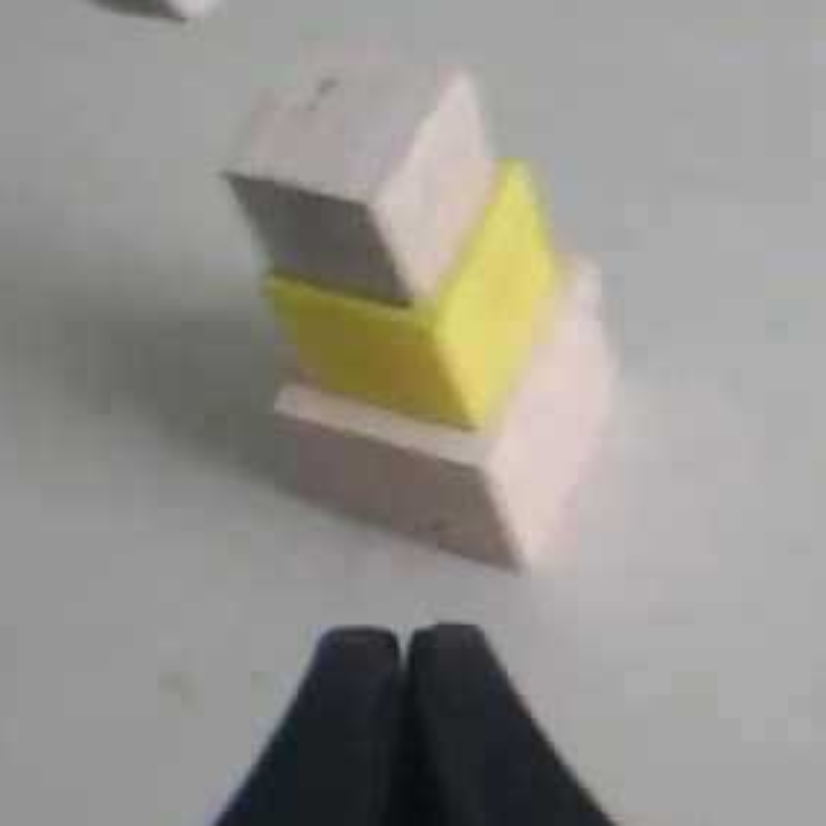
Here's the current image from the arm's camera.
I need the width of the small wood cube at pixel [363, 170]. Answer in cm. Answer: 7.1
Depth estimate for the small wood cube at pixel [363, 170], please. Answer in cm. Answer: 36.4
